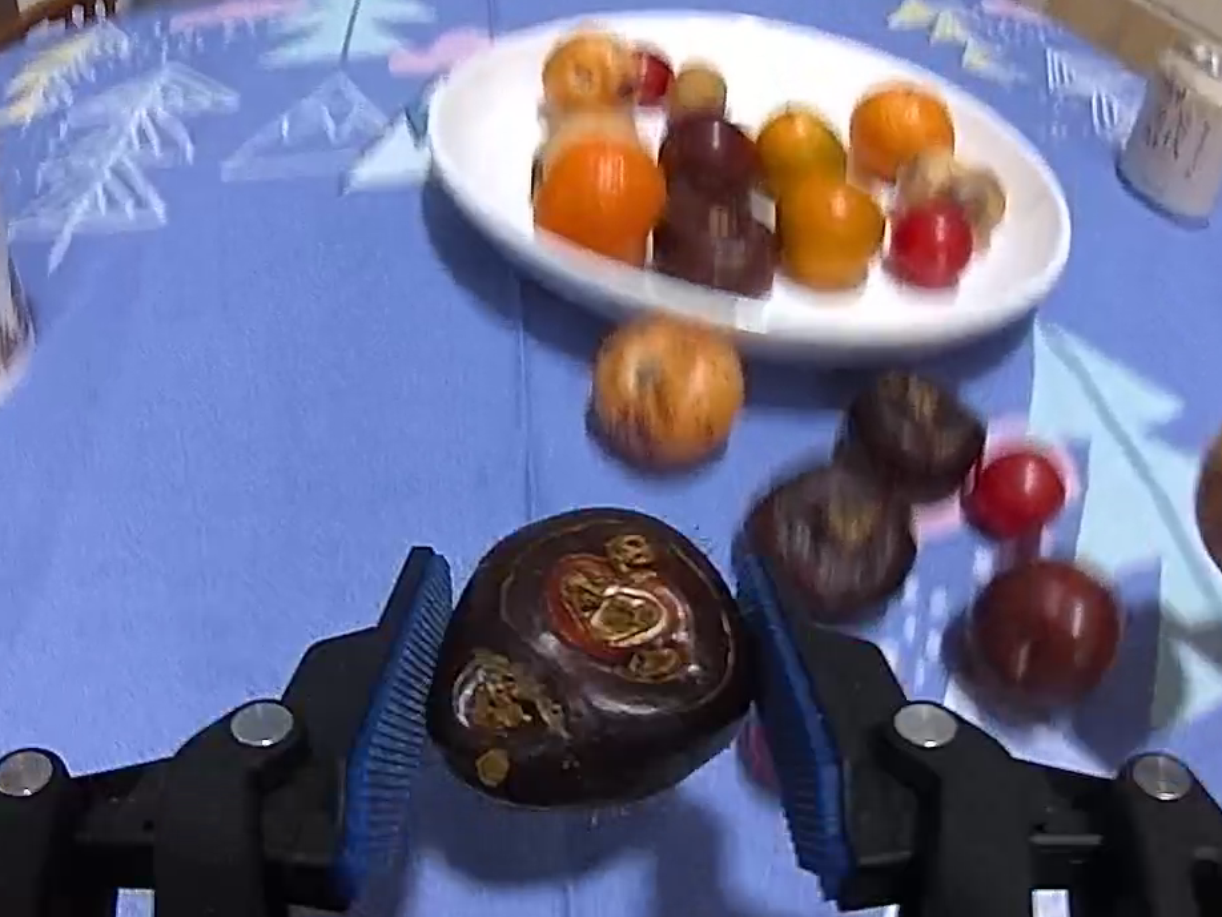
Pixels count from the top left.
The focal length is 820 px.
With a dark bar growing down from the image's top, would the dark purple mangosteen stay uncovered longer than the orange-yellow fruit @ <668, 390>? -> yes
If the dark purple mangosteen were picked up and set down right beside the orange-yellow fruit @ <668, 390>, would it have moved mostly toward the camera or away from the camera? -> away from the camera
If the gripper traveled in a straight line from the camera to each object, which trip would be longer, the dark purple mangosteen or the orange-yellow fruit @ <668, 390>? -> the orange-yellow fruit
